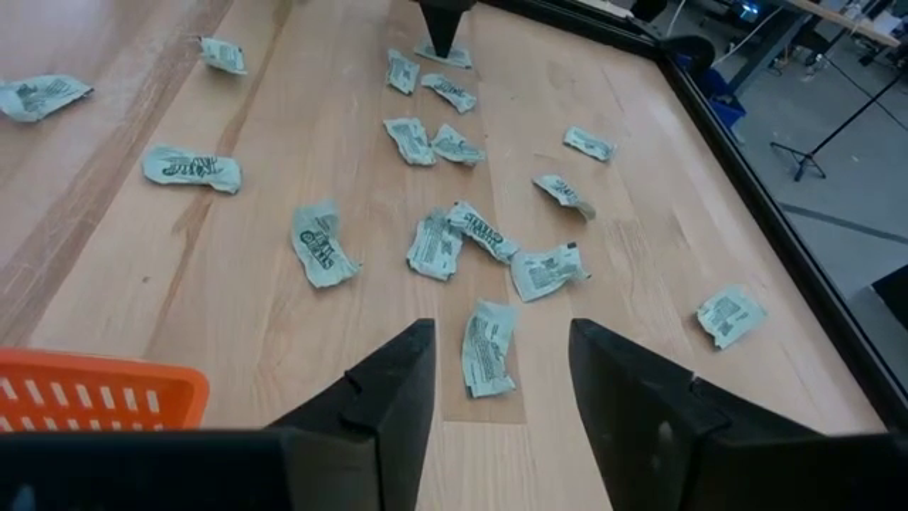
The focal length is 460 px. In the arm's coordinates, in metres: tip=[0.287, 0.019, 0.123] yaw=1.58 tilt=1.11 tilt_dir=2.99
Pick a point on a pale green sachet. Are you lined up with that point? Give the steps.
Pale green sachet: at (490, 325)
Going straight down, the gripper lands at: (391, 490)
Gap right in the image ≈ 0.048 m
Gap up in the image ≈ 0.091 m
Image right, in the arm's axes = (cos(yaw), sin(yaw)) = (cos(1.58), sin(1.58)) = (-0.009, 1.000)
Image up, in the arm's axes = (-sin(yaw), cos(yaw)) = (-1.000, -0.009)
Move = gap right × image right + gap up × image up = 0.048 × (-0.009, 1.000) + 0.091 × (-1.000, -0.009) = (-0.091, 0.047) m
New position = tip + move = (0.287, 0.019) + (-0.091, 0.047) = (0.196, 0.066) m
Length of the move = √((-0.091)² + 0.047²) = 0.102 m
Lined up (within 0.02 m)? 0.102 ≥ 0.02, so no
